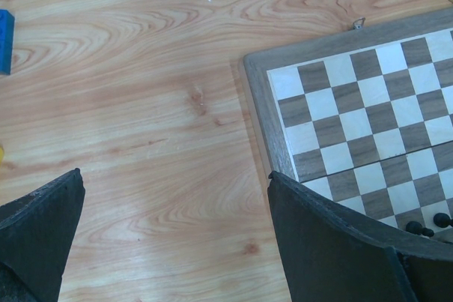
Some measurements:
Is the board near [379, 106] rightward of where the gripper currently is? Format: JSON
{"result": true}
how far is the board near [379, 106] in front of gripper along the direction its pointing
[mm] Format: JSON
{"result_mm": 165}
